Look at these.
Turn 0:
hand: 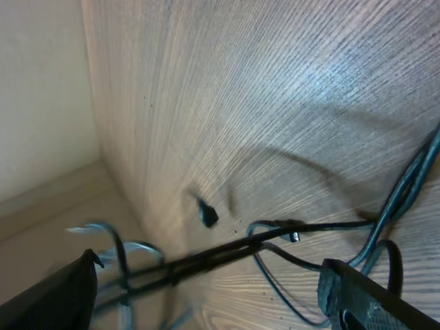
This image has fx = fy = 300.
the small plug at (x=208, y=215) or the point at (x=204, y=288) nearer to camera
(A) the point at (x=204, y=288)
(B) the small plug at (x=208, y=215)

(B)

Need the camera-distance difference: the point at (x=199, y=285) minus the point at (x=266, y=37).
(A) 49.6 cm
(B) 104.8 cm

(A)

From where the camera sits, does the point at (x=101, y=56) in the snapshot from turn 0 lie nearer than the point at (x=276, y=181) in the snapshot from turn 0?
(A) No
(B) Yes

(A)

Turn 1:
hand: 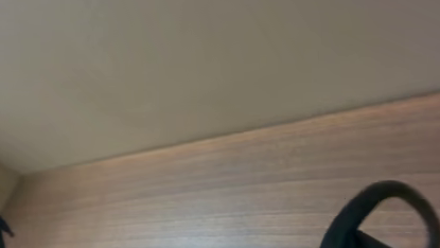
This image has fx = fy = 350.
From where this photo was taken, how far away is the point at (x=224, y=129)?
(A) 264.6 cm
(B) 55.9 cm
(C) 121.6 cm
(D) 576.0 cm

(B)

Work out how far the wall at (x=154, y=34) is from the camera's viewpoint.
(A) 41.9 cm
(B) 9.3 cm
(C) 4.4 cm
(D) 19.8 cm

(A)

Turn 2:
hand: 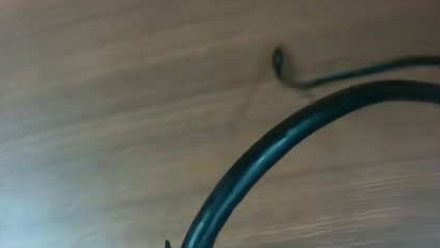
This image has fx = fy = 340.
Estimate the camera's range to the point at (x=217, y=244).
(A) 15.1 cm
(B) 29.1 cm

(B)

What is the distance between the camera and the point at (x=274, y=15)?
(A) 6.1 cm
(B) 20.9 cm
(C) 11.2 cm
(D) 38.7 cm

(D)

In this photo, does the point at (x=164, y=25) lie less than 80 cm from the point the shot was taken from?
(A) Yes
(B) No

(A)

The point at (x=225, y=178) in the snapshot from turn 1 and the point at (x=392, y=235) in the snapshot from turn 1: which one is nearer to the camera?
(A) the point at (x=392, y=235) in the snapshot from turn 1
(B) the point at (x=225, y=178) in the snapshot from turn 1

(A)

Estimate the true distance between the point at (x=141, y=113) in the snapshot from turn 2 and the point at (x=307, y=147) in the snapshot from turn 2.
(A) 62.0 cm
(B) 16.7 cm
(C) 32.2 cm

(B)

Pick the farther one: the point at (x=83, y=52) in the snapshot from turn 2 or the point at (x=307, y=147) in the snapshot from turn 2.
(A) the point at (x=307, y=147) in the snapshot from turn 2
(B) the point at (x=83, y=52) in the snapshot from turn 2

(B)

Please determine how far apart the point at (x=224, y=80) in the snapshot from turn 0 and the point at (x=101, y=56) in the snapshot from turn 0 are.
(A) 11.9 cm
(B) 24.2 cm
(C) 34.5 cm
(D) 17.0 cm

(C)

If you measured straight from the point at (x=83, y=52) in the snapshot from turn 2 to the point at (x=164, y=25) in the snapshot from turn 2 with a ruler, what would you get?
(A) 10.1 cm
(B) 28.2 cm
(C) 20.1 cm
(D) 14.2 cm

(A)

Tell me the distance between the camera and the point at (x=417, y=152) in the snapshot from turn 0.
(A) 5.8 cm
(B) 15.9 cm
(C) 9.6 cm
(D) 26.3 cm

(B)

